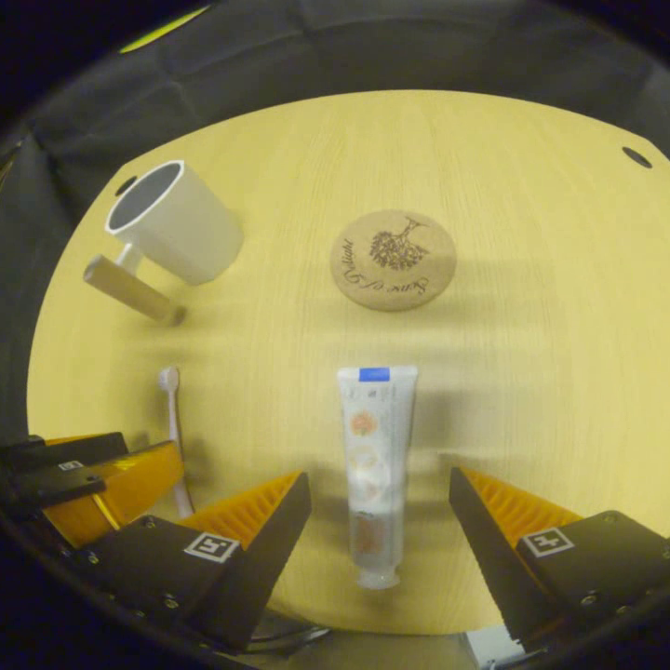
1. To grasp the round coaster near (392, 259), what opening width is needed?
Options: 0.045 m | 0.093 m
0.093 m
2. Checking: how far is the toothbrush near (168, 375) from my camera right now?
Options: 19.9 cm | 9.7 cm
19.9 cm
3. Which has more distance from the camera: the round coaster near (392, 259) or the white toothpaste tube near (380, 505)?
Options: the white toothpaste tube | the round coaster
the round coaster
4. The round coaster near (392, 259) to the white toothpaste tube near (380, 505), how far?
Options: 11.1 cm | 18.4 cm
18.4 cm
